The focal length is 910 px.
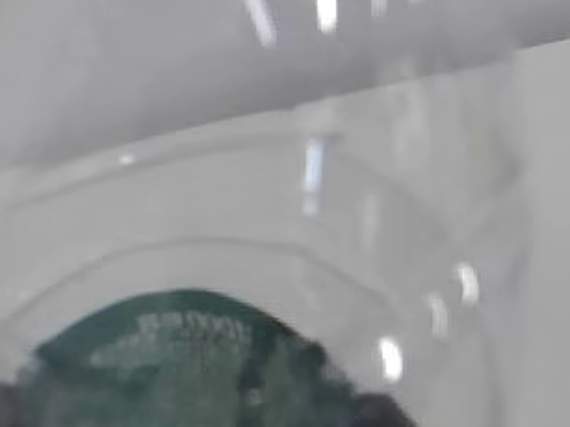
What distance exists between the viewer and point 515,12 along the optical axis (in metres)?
0.458

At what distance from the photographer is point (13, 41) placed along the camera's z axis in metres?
0.295

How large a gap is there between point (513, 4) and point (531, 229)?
179 mm

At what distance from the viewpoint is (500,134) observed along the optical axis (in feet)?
1.210

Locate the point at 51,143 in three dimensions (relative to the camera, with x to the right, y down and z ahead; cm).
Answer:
(-8.3, -2.5, 31.8)

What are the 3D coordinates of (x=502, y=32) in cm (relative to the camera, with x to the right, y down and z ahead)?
(10.2, -8.6, 44.9)

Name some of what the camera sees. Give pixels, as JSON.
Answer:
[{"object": "label", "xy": [195, 374]}]

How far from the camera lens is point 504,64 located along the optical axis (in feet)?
1.395

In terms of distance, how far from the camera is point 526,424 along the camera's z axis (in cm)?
23.5

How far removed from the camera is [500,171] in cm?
34.4

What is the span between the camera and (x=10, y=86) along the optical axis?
0.301m

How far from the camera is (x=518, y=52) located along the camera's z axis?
1.449 ft
